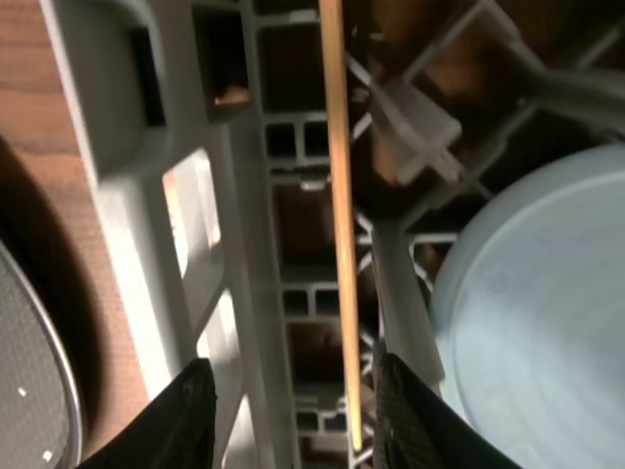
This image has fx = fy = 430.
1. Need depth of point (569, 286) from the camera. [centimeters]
9.8 centimeters
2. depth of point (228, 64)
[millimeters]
151 millimeters
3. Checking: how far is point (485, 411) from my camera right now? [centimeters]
10.4 centimeters
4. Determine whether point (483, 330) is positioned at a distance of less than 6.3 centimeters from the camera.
no
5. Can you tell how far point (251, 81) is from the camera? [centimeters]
14.6 centimeters
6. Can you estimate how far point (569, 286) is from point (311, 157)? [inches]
3.5 inches
